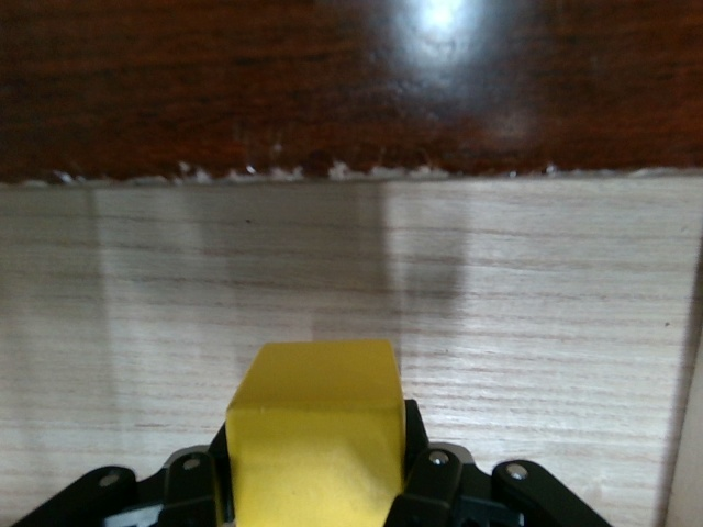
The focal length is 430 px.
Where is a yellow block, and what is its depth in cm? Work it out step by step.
Position in the image: (315, 412)
Edges: (226, 433), (403, 433)
Apparent span = 403 − 226 = 177 px
Actual span ≈ 5.0 cm
Distance from the camera = focal length × actual span / apparent span = 430 × 5.0 / 177 = 12.1 cm
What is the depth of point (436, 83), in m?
0.073
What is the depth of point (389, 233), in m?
0.163
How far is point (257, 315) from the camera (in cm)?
17.2
